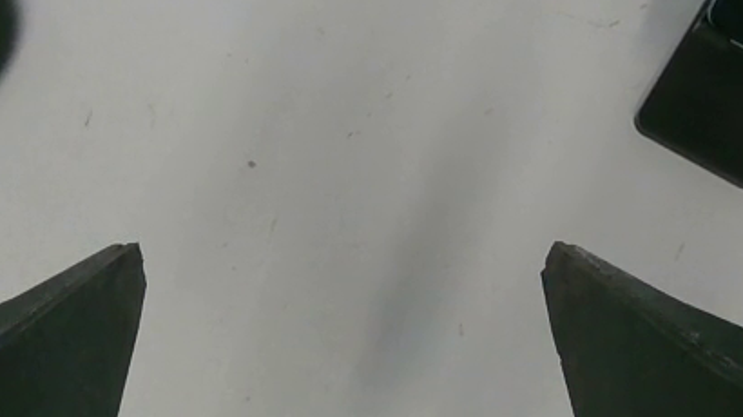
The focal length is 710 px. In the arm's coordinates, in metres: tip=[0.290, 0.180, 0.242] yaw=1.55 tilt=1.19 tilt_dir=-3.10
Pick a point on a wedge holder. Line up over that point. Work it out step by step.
Wedge holder: at (720, 111)
Spot straight below the gripper: (412, 341)
Gap right in the image ≈ 0.164 m
Gap up in the image ≈ 0.112 m
Image right, in the arm's axes = (cos(yaw), sin(yaw)) = (cos(1.55), sin(1.55)) = (0.021, 1.000)
Image up, in the arm's axes = (-sin(yaw), cos(yaw)) = (-1.000, 0.021)
Move = gap right * image right + gap up * image up = 0.164 * (0.021, 1.000) + 0.112 * (-1.000, 0.021) = (-0.109, 0.166) m
Target = tip + move = (0.290, 0.180) + (-0.109, 0.166) = (0.181, 0.346) m
Distance to move = sqrt((-0.109)^2 + 0.166^2) = 0.199 m
Lined up to begin with (within 0.02 m)? 0.199 >= 0.02, so no
